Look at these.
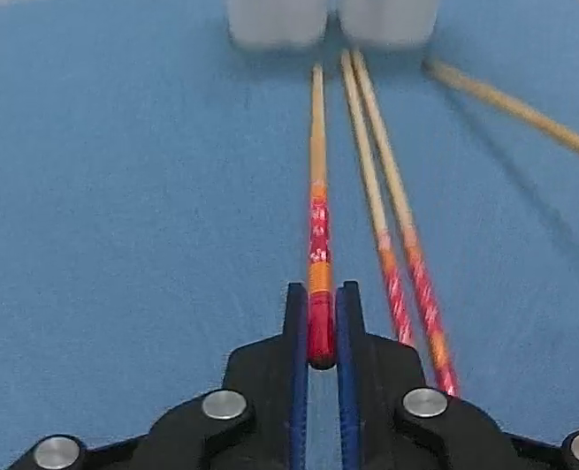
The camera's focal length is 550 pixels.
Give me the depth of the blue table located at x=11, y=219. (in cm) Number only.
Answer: 24
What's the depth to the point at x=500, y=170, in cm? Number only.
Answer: 27
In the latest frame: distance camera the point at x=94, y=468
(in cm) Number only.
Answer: 7
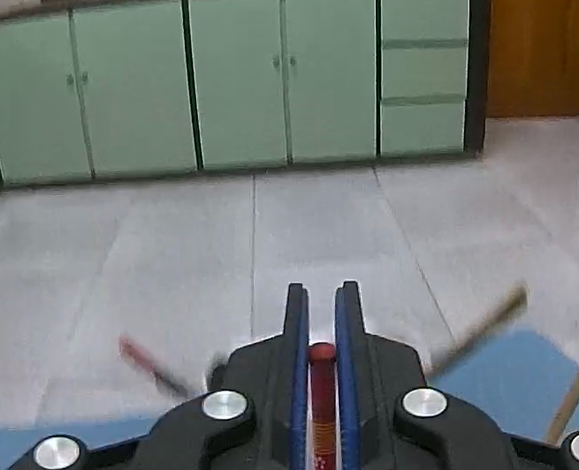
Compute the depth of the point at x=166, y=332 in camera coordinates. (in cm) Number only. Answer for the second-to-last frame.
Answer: 21
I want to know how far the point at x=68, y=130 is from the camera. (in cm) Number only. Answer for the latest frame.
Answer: 207
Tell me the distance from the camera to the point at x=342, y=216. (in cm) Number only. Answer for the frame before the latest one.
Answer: 25
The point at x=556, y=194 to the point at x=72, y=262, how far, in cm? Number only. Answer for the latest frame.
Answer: 176
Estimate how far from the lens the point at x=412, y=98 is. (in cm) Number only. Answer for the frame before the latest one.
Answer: 31
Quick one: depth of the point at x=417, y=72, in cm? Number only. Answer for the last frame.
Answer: 201
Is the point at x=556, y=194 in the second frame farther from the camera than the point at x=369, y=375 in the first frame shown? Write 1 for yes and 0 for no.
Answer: 1
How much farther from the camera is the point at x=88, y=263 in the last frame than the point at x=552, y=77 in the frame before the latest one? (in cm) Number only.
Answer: 134
